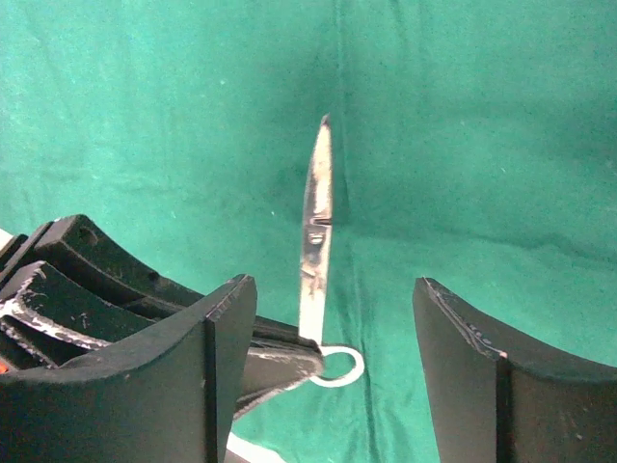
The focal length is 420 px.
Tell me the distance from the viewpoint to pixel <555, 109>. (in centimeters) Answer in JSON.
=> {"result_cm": 17.4}
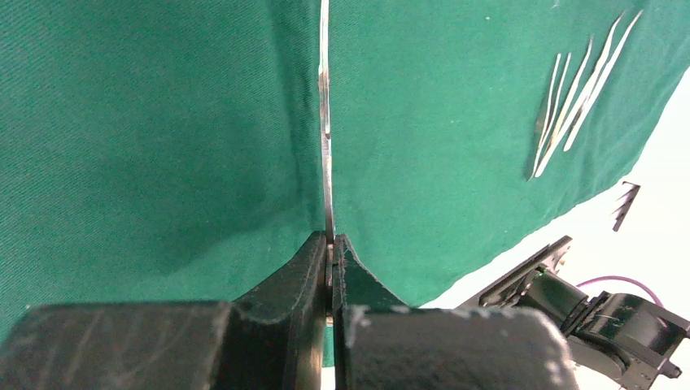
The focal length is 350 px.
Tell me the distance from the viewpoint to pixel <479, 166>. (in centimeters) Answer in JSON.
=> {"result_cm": 24.9}
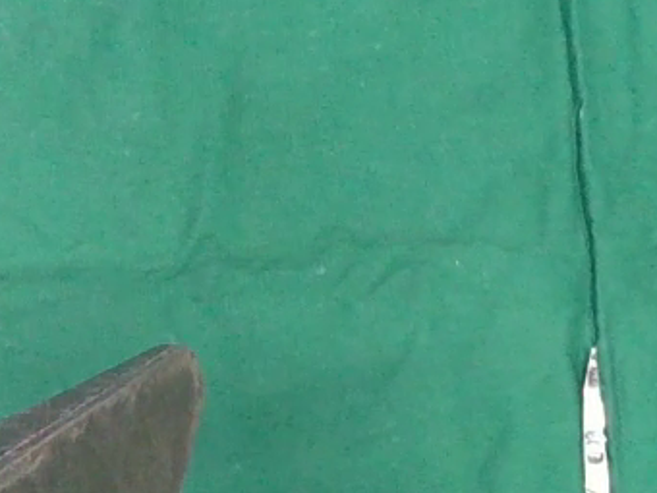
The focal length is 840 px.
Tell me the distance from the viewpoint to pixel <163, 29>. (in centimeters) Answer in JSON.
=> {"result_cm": 31.8}
